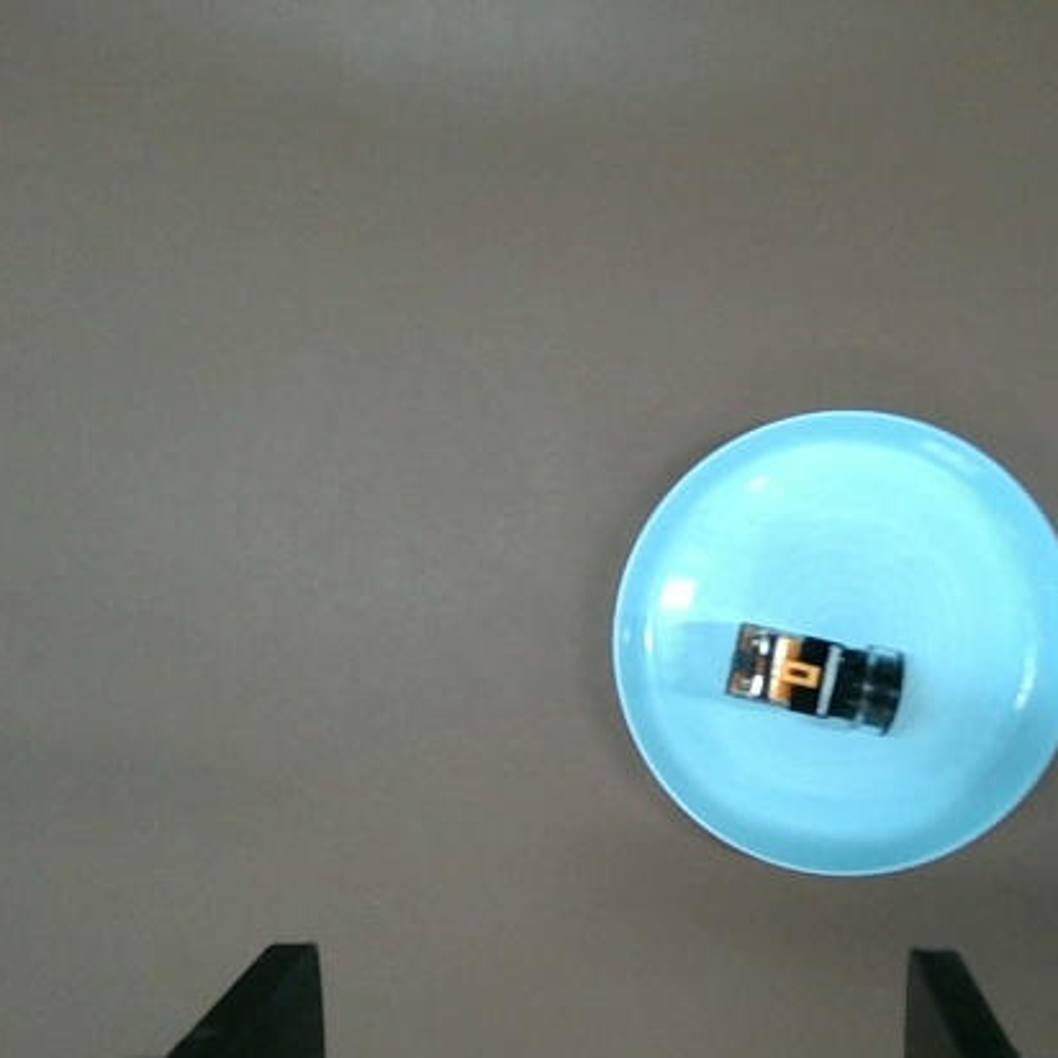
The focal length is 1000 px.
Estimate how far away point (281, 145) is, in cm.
42.9
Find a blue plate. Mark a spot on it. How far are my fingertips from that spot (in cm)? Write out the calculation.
Where the fingertips would meet: at (613, 1003), depth: about 16.4 cm
Blue plate: at (851, 643), depth: about 41.6 cm
Forward = object depth - fingertip depth = 41.6 - 16.4 = 25.2 cm
Right of the fingertips: about 8.3 cm
Down from the fingertips: about -5.6 cm
Total distance = sqrt(forward^2 + right^2 + down^2) = sqrt(25.2^2 + 8.3^2 + (-5.6)^2) = 27.1 cm
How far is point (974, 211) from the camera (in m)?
0.418
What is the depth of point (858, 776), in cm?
41.5
